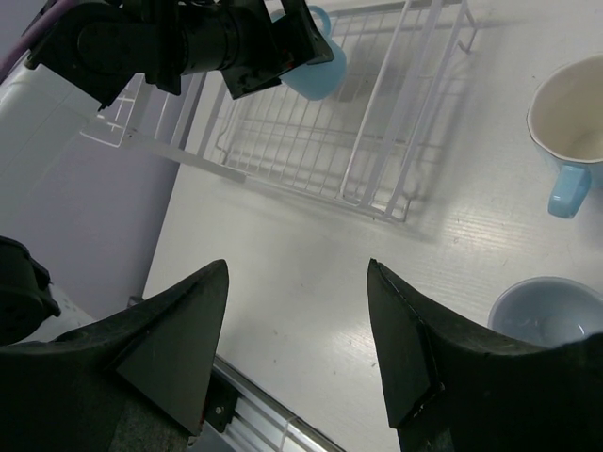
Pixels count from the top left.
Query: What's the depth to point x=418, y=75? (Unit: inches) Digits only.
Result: 18.6
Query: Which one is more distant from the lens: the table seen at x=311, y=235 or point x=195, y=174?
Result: point x=195, y=174
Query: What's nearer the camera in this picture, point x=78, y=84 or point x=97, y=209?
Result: point x=78, y=84
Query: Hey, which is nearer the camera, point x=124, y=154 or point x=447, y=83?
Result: point x=447, y=83
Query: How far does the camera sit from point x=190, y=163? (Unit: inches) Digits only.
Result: 19.5
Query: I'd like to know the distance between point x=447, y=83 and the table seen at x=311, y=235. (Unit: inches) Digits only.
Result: 10.6
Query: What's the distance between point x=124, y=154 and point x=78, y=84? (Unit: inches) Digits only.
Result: 20.2
